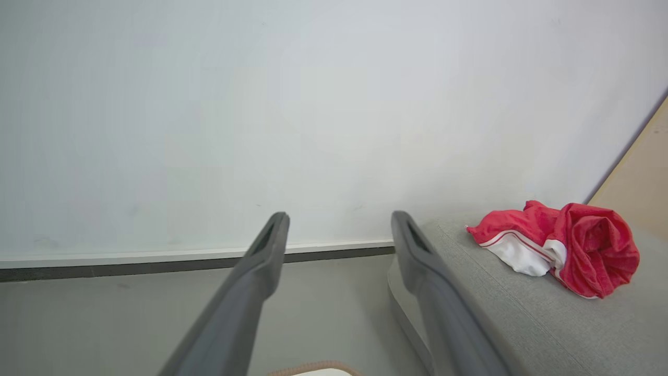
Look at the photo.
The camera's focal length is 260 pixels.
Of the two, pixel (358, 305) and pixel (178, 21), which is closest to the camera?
pixel (178, 21)
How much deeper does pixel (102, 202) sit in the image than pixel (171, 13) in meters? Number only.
0.115
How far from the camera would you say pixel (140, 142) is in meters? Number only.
0.491
